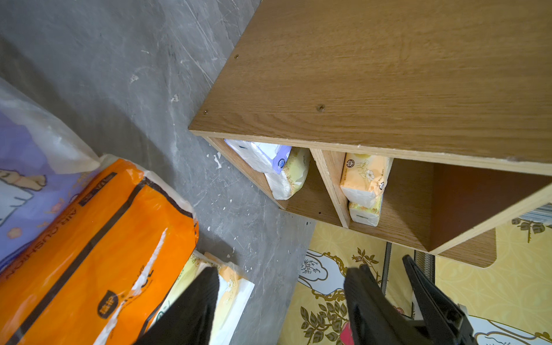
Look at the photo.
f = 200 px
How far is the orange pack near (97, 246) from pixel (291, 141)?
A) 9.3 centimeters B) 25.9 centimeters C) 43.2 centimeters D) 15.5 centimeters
D) 15.5 centimeters
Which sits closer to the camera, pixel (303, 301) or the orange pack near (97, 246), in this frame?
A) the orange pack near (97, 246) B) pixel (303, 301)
A) the orange pack near (97, 246)
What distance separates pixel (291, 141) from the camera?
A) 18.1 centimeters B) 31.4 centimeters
A) 18.1 centimeters
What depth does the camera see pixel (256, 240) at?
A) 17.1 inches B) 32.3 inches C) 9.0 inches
A) 17.1 inches
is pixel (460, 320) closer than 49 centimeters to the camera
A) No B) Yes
B) Yes
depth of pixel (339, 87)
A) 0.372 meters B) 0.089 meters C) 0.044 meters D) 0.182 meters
D) 0.182 meters
